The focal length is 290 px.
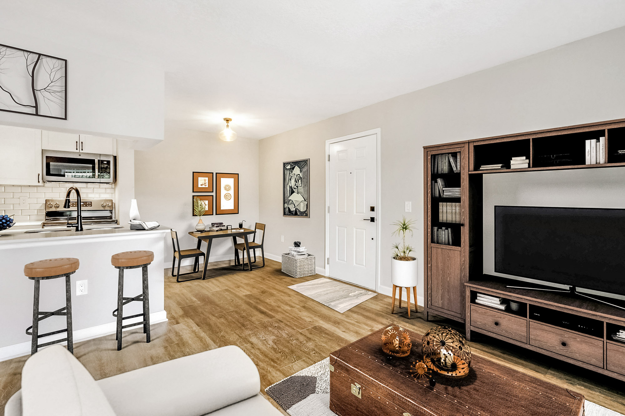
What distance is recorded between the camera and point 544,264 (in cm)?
246

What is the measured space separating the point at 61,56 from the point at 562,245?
15.0 ft

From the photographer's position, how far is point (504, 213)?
268 centimetres

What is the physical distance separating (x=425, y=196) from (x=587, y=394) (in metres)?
1.93

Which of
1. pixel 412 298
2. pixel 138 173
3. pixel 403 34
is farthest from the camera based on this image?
pixel 138 173

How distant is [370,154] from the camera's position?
4207 millimetres

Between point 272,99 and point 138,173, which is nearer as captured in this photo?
point 272,99

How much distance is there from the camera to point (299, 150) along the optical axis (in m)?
5.49

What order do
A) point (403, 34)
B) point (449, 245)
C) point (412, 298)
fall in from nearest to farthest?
point (403, 34), point (449, 245), point (412, 298)

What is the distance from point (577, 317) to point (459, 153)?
164 cm

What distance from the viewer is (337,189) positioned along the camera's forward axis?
15.7 ft

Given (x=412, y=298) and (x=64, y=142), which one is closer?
(x=412, y=298)

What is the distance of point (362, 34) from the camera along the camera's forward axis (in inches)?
95.2

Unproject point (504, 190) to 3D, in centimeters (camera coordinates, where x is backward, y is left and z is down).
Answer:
(-288, -187, -17)

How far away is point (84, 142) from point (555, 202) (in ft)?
19.8

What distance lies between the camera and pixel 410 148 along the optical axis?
370cm

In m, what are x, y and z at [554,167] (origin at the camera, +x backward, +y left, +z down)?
(-2.31, -1.90, -0.31)

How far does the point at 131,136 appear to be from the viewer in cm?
302

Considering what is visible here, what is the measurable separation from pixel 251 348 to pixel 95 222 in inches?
146

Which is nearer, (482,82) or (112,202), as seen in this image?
(482,82)

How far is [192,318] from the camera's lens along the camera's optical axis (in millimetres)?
3221

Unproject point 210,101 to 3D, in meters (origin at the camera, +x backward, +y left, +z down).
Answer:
(-4.03, 1.40, -1.46)

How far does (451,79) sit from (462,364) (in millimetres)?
2960
